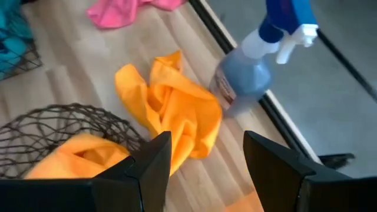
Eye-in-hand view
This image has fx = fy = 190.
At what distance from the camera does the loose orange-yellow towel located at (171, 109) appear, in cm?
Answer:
About 40.3 cm.
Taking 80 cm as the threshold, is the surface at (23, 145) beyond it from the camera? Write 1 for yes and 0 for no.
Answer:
0
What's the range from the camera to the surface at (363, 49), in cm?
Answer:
About 175.3 cm.
